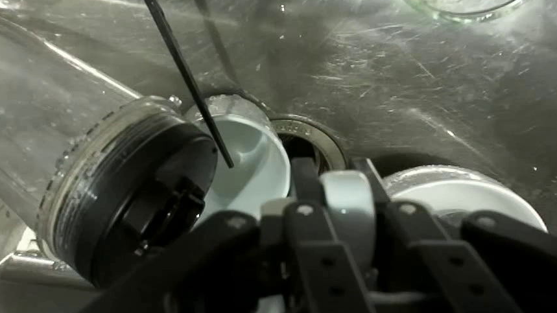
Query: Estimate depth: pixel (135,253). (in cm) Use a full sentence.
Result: Relative to the camera, pixel (135,253) sits at a depth of 22.7 cm.
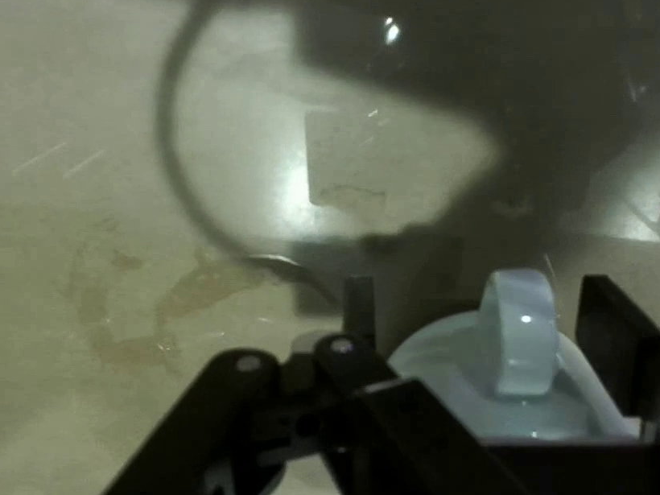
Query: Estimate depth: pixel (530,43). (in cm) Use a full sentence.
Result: Relative to the camera, pixel (530,43) sits at a depth of 16.1 cm.
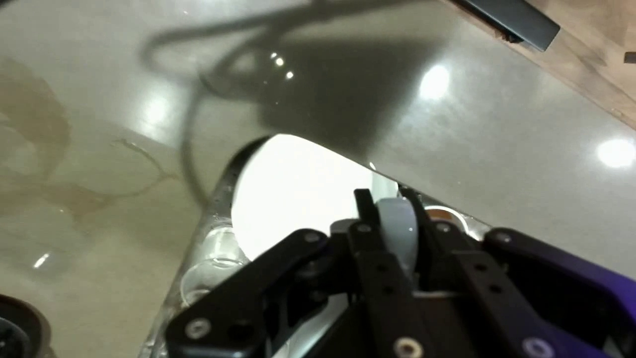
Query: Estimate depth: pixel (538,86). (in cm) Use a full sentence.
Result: Relative to the camera, pixel (538,86) sits at a depth of 20.6 cm.
